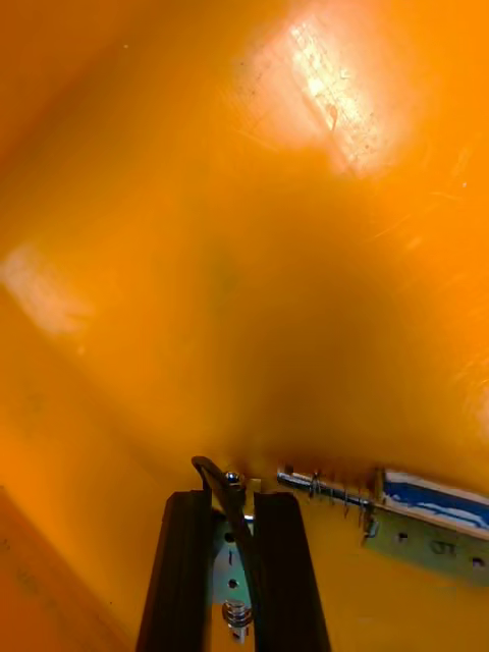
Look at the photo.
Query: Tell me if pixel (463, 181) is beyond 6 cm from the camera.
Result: yes
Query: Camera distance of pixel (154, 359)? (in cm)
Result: 10.4
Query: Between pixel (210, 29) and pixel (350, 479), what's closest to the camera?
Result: pixel (210, 29)
